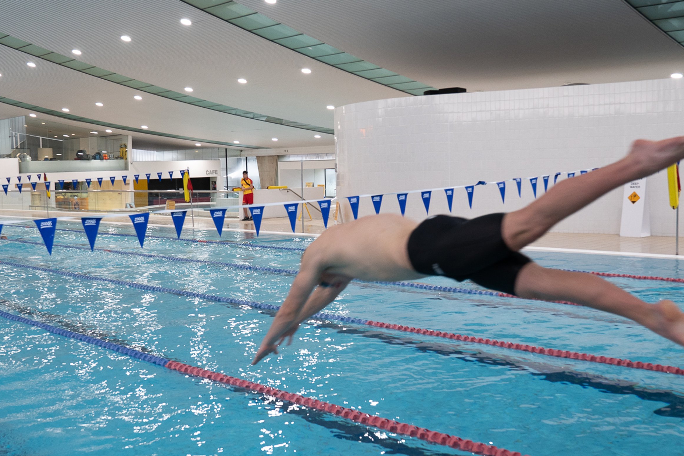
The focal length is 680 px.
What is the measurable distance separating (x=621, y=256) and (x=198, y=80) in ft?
52.6

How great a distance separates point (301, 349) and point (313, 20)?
1110 cm

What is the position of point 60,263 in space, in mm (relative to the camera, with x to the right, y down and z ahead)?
(-4596, 574, 10939)

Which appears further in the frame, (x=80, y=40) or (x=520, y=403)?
(x=80, y=40)

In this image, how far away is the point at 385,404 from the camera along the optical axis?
427 cm

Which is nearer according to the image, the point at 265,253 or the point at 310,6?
the point at 265,253

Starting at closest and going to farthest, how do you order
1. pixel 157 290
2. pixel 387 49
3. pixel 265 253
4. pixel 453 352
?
pixel 453 352 → pixel 157 290 → pixel 265 253 → pixel 387 49

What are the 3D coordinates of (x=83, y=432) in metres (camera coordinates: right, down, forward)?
(-1.51, 1.20, 3.90)

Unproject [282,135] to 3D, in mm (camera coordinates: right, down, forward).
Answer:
(-2904, -4507, 33211)

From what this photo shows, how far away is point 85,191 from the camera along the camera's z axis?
20252mm

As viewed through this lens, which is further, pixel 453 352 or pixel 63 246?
pixel 63 246

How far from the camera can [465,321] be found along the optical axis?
6.47 metres

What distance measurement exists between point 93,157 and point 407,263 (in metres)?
33.2

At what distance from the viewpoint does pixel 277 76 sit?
829 inches

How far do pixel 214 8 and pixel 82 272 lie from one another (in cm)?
845

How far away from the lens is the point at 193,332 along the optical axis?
20.4 feet

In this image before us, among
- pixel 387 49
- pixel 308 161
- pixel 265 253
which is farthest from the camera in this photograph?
pixel 308 161

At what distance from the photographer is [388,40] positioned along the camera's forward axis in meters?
16.3

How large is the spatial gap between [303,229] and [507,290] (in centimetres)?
1202

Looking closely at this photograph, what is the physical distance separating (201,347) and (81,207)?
15.3 m

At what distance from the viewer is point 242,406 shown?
4.31 metres

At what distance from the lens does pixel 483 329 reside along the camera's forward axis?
20.2 feet

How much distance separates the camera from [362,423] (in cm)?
399
